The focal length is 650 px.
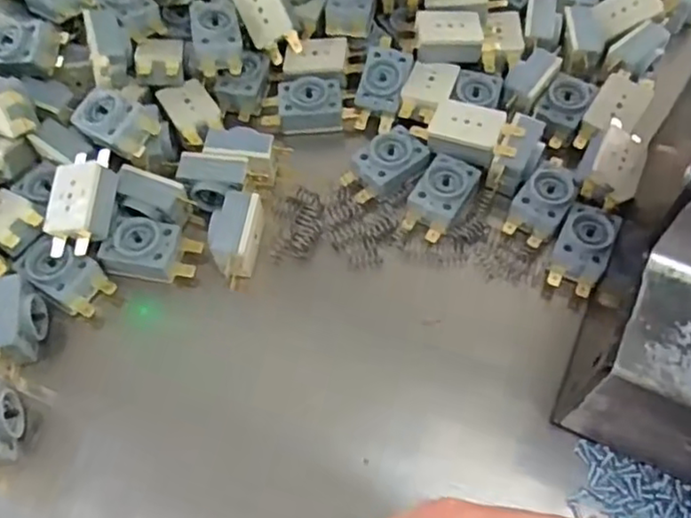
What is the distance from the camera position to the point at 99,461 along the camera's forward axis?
0.302 meters

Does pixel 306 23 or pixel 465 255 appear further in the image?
pixel 306 23

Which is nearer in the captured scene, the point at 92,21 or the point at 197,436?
the point at 197,436

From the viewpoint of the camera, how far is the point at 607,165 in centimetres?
33.9

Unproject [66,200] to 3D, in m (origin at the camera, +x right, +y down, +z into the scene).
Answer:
(-0.140, -0.030, 0.328)

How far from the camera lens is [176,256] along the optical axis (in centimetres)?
33.7

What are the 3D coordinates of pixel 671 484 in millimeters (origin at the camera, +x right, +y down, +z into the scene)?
(143, 99, 286)

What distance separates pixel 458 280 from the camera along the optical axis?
1.149 feet

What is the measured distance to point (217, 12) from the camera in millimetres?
381

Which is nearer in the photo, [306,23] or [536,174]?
[536,174]

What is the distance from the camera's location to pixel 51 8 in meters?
0.384

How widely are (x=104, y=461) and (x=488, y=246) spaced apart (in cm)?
21.9

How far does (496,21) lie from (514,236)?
0.145 meters

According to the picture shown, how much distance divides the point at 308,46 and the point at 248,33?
37 millimetres

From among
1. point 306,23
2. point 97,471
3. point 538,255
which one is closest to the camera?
point 97,471

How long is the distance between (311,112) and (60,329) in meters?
0.182

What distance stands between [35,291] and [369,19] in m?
0.245

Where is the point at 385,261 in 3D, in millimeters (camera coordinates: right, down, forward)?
(22, 1, 351)

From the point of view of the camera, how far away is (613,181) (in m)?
0.338

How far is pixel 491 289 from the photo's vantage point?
1.139ft

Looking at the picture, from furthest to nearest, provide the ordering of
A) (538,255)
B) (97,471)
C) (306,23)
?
(306,23)
(538,255)
(97,471)

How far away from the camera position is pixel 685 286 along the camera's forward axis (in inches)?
9.74

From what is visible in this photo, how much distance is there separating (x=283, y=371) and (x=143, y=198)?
116 millimetres
